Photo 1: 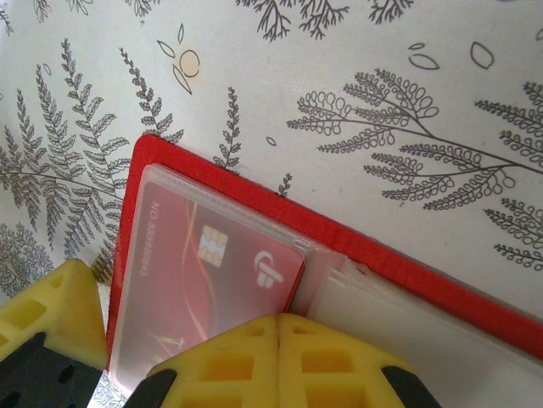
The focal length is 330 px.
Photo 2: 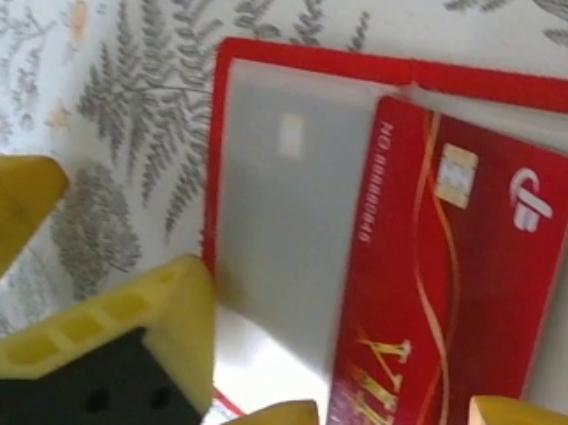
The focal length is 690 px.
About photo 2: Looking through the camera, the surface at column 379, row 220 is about 15 centimetres away.
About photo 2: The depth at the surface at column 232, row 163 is 19 centimetres.
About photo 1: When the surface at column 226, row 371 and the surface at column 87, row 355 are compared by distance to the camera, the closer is the surface at column 226, row 371.
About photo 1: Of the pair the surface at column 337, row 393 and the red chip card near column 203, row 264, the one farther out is the red chip card near column 203, row 264.
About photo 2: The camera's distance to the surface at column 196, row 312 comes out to 19 centimetres.
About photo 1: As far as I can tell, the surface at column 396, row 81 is 7 centimetres from the camera.
